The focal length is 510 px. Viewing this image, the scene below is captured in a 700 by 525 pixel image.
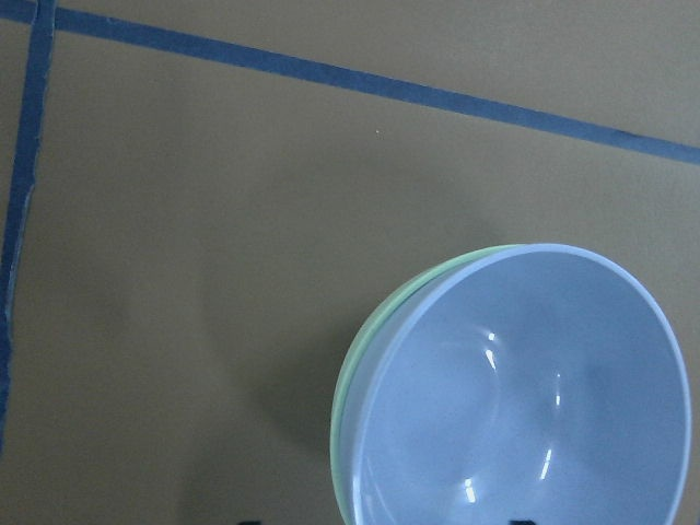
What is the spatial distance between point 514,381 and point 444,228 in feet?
0.275

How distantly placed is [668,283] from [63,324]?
0.318m

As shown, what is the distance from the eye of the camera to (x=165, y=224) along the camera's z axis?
0.766ft

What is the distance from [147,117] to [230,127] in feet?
0.120

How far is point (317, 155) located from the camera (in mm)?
246

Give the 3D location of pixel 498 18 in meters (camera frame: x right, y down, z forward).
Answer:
(0.076, -0.127, 0.261)

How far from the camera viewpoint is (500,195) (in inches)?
10.51

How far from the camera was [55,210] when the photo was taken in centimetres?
22.4

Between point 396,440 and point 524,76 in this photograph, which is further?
point 524,76

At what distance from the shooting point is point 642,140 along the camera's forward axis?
28.4 cm

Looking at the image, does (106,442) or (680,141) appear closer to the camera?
(106,442)

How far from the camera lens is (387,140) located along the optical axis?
25.3 centimetres

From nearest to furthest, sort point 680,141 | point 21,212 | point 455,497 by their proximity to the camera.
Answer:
point 21,212 < point 455,497 < point 680,141

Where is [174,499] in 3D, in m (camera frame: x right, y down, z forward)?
(-0.083, 0.111, 0.241)

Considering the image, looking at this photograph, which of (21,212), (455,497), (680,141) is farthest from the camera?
(680,141)

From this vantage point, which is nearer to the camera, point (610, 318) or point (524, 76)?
point (610, 318)

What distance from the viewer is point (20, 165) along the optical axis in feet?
0.720

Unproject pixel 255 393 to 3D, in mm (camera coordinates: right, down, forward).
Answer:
(-46, 62, 246)

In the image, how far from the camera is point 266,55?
0.783 feet

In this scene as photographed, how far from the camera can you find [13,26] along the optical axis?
8.50 inches

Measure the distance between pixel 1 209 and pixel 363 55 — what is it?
0.178 meters

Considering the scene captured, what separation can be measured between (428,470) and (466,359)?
0.186 feet

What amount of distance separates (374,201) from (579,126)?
0.122 m
